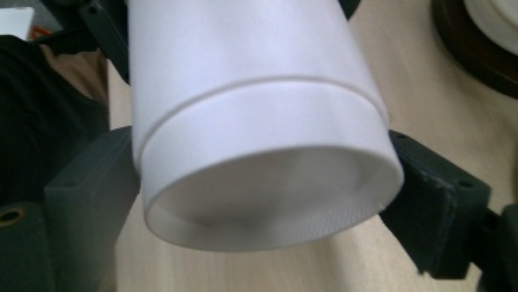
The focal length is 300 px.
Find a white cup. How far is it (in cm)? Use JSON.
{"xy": [256, 144], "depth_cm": 5.2}
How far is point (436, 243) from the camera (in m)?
0.07
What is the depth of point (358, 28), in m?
0.17
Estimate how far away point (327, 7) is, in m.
0.07
